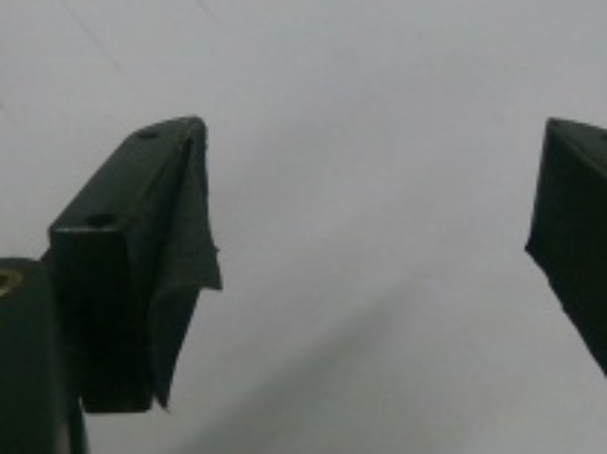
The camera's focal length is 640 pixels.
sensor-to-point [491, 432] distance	5.6 inches
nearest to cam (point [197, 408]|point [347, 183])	point [197, 408]
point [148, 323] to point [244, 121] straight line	3.8 inches
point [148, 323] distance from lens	3.3 inches
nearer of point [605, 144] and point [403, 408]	point [605, 144]
